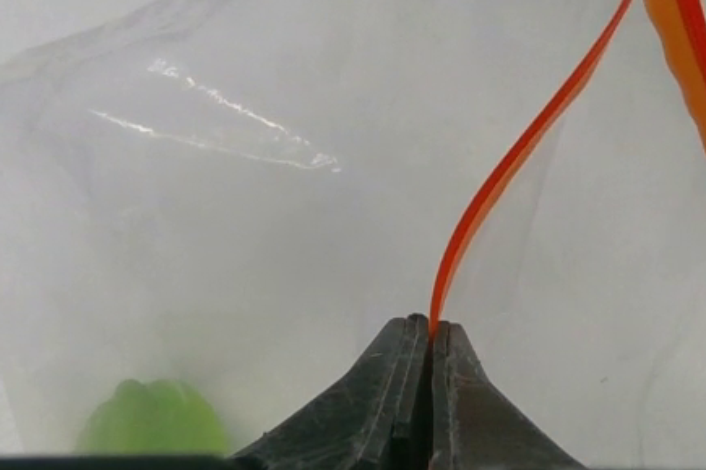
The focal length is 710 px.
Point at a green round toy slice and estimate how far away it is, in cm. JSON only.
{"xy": [154, 417], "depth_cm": 30.9}
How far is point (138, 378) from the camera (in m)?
0.32
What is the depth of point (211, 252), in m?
0.34
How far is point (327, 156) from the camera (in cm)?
37.5
